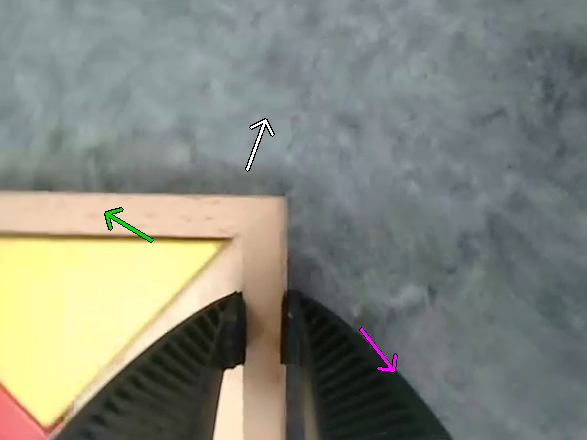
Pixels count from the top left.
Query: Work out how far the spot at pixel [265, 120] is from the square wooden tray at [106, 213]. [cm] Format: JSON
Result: {"answer_cm": 4.9}
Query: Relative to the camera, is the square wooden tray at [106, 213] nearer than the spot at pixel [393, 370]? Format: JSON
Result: {"answer": false}
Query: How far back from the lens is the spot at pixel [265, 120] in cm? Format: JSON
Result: {"answer_cm": 13.1}
